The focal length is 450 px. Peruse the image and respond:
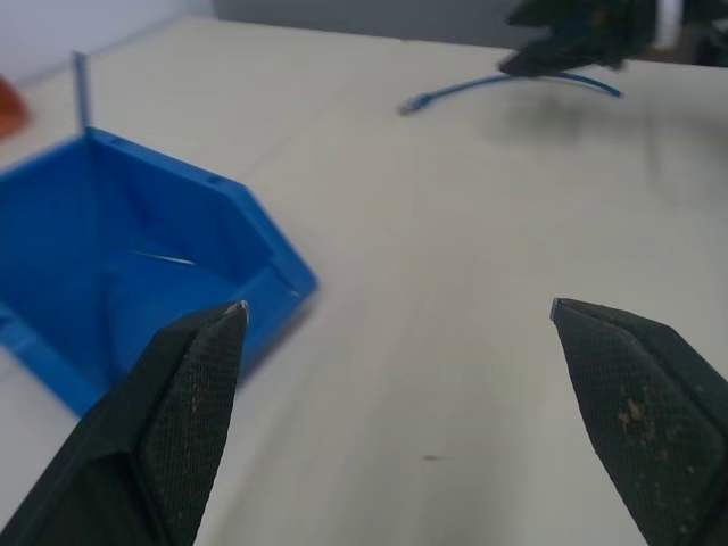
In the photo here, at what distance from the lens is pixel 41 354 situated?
177 mm

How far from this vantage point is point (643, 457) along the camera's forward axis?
7.1cm

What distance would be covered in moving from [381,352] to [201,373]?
0.175 metres

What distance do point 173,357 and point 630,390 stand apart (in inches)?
2.94

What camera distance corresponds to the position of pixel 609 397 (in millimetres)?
80

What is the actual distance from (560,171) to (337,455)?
0.276m

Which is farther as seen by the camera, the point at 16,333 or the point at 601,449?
the point at 16,333

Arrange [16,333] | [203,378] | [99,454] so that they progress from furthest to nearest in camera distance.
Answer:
[16,333] → [203,378] → [99,454]

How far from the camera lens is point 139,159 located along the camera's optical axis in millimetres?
252

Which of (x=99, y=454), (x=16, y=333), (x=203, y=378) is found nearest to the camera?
(x=99, y=454)

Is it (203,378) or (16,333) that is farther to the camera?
(16,333)

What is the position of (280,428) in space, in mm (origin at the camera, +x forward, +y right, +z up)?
(216, -40, -74)

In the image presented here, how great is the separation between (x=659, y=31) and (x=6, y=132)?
577mm

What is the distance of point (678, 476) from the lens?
2.49 inches

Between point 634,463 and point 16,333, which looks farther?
point 16,333

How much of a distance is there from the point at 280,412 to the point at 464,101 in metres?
0.356

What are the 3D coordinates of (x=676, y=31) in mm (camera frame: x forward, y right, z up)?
(287, 203, 159)

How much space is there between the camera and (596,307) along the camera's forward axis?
0.091m

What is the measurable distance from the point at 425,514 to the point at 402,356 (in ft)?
0.262

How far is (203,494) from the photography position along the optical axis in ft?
0.244

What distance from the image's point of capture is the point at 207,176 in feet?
0.775

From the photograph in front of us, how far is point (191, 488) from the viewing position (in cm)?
7.0

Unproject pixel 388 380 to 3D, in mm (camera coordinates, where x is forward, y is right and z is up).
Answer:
(232, 13, -55)
